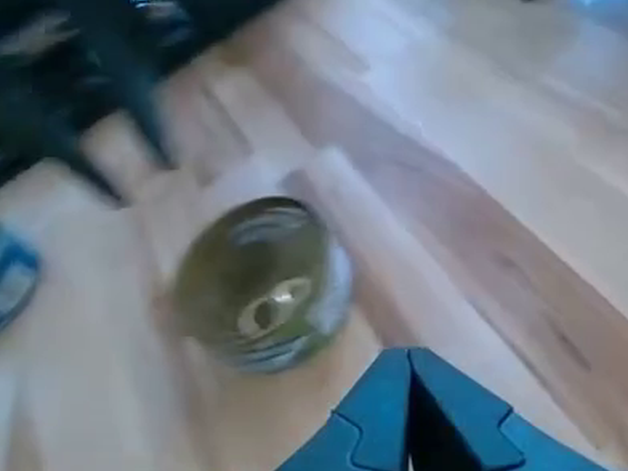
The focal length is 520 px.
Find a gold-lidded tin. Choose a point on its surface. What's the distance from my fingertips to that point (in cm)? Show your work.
Where the fingertips would meet: at (412, 368), depth ≈ 10.9 cm
Gold-lidded tin: at (266, 287), depth ≈ 27.2 cm
Forward = object depth − fingertip depth = 27.2 − 10.9 = 16.3 cm
Right of the fingertips ≈ -6.0 cm
Down from the fingertips ≈ -1.4 cm
Distance = √(forward² + right² + down²) = √(16.3² + (-6.0)² + (-1.4)²) = 17.4 cm
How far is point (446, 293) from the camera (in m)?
0.24
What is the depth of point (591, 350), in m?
0.20
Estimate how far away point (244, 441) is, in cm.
23.4
